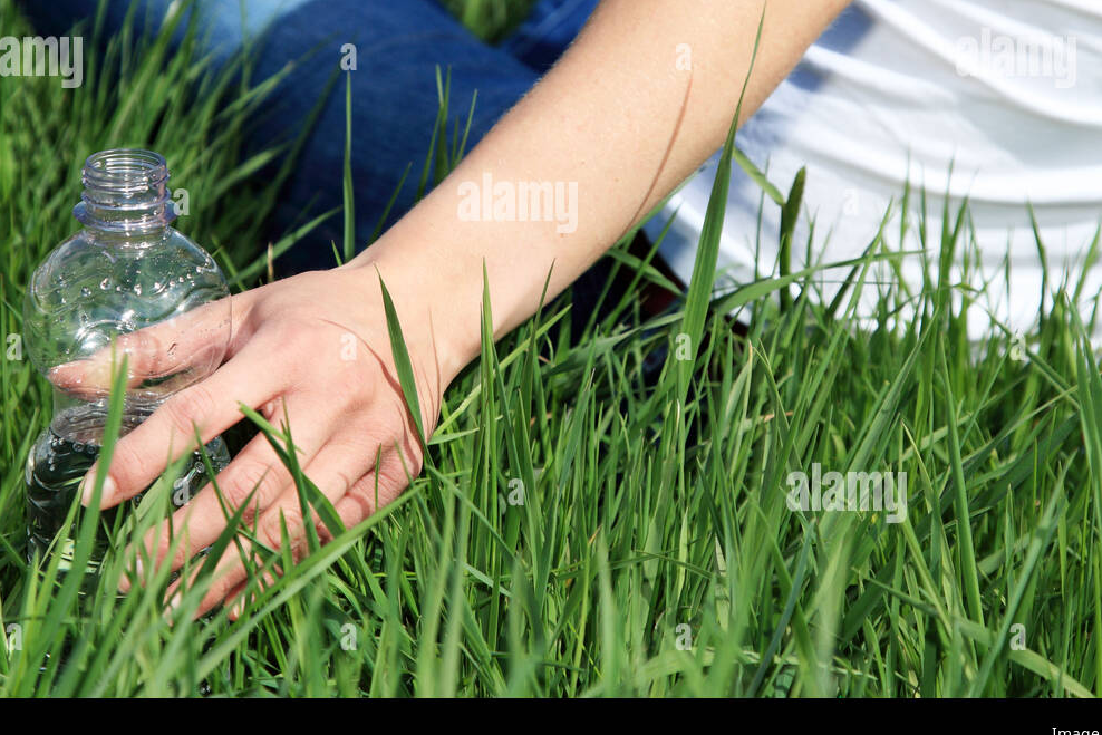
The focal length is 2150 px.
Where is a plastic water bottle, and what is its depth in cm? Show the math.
Position in the image: (107, 329)
Edges: (64, 572), (151, 151)
Apparent span = √((151 − 64)² + (572 − 151)²) = 430 px
True span ≈ 16.5 cm
Distance = focal length × true span / apparent span = 2150 × 16.5 / 430 = 82.5 cm
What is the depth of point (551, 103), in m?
0.79
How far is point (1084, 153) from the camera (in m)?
0.93
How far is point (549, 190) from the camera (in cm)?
78.1
